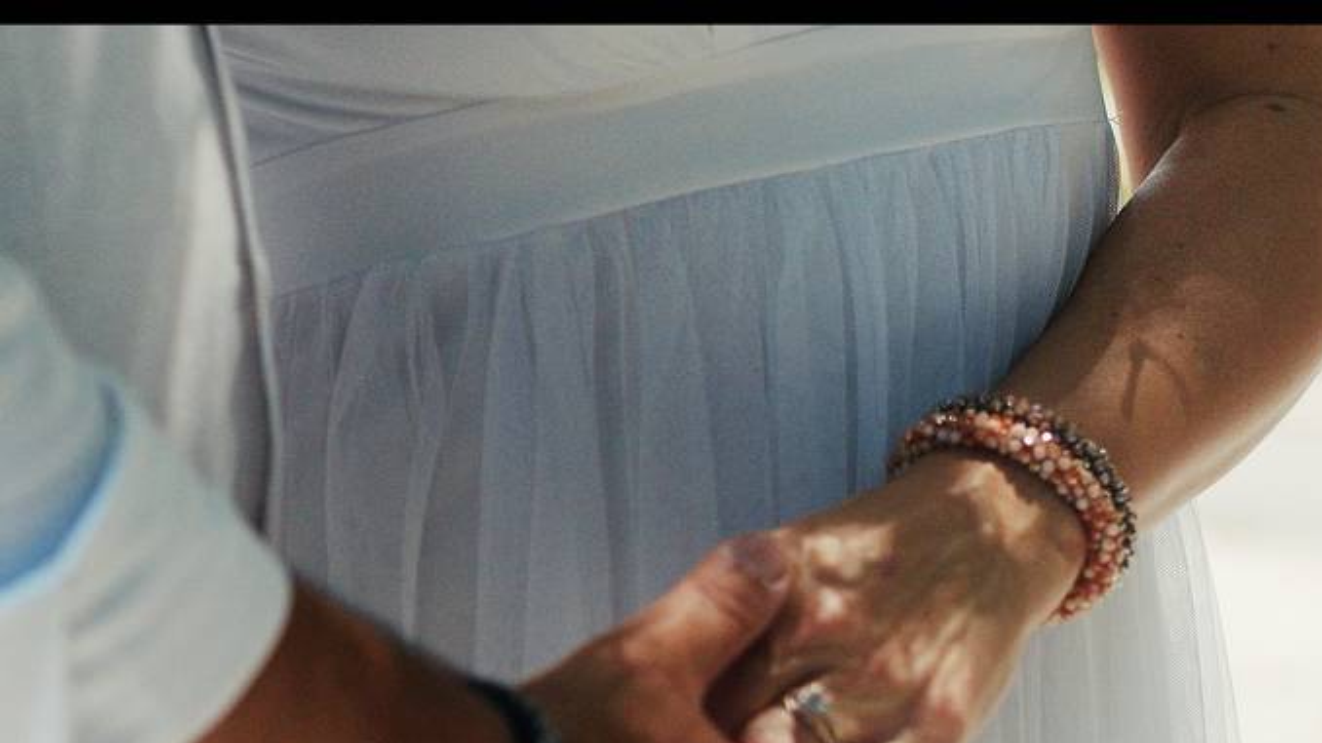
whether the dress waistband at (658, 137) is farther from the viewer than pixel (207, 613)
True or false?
True
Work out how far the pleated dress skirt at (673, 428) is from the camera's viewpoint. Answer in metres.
1.001 metres
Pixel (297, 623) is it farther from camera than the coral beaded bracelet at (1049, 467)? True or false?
False
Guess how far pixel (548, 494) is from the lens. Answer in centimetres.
98.9 centimetres
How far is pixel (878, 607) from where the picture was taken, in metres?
0.910 metres
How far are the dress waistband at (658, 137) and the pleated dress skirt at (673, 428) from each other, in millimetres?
81 millimetres
